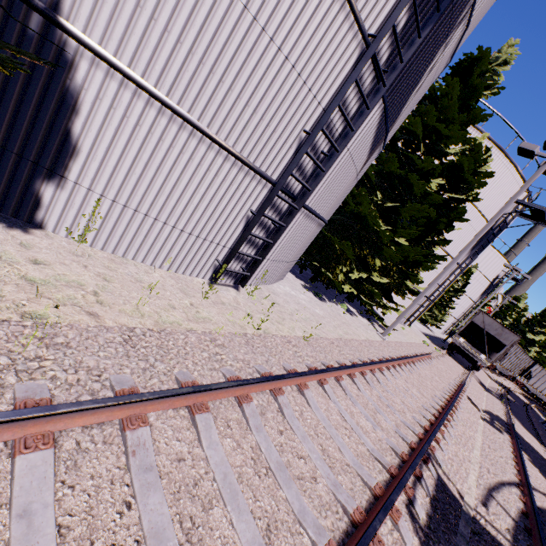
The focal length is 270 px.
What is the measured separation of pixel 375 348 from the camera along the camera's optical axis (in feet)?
34.5

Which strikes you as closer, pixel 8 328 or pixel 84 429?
pixel 84 429

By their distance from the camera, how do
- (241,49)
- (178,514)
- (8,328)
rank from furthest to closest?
(241,49) → (8,328) → (178,514)

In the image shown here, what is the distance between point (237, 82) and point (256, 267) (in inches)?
152

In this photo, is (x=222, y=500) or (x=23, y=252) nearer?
(x=222, y=500)

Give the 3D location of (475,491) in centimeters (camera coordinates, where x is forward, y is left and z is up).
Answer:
(611, -453, -489)

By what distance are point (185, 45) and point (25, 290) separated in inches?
156

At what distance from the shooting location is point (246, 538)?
8.07 feet

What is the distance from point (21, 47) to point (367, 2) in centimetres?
531

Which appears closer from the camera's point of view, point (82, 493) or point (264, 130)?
point (82, 493)

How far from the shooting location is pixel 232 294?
6895 mm

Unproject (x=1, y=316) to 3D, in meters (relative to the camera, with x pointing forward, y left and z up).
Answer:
(2.92, 2.91, -0.46)

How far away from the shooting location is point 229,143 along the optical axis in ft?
16.3

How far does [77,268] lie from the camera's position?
424 centimetres

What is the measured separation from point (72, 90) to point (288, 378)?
17.7ft

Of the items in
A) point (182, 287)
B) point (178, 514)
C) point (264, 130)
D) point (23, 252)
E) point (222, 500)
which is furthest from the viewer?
point (182, 287)

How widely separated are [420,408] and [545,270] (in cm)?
8445

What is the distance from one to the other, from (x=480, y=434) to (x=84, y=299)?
43.6ft

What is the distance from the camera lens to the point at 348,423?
503 cm

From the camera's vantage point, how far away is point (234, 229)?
620 centimetres

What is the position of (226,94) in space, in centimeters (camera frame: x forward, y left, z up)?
(449, 77, 294)

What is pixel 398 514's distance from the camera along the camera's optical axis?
147 inches

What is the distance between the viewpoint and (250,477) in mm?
2992
